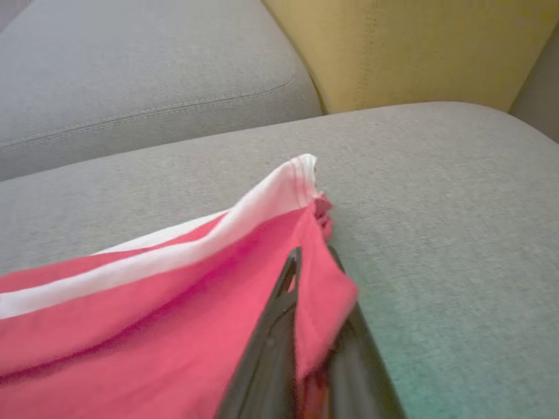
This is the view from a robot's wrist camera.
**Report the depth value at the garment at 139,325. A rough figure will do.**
Roughly 14 cm.

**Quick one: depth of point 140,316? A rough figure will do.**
Roughly 14 cm.

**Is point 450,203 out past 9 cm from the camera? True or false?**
True.

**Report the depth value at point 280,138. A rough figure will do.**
Roughly 26 cm.

